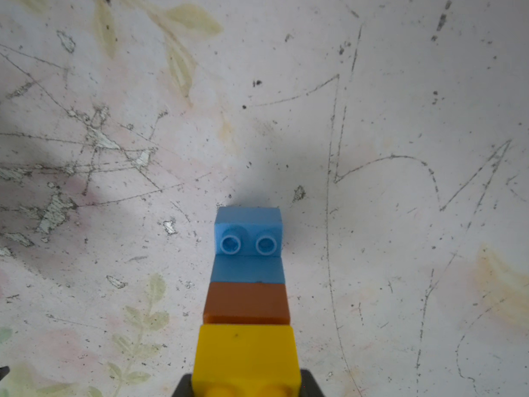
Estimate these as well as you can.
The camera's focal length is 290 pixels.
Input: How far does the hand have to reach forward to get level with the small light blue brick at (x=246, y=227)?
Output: Something like 5.5cm.
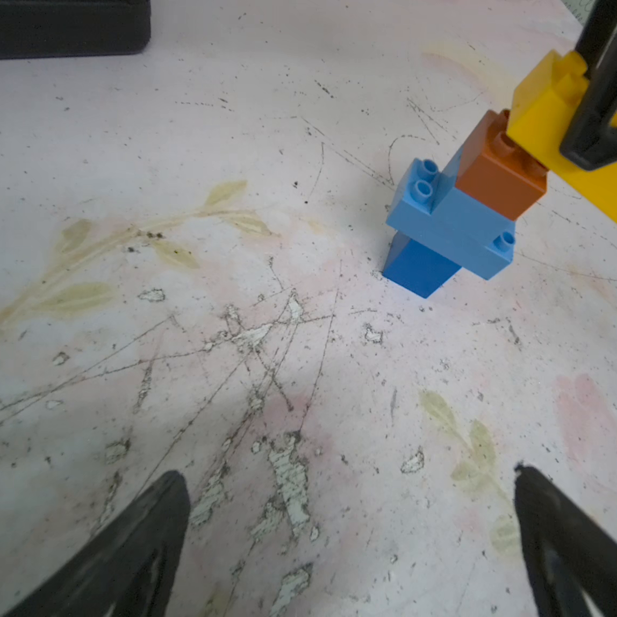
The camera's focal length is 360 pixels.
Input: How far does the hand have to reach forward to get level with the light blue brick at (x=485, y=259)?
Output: Something like 10.2cm.
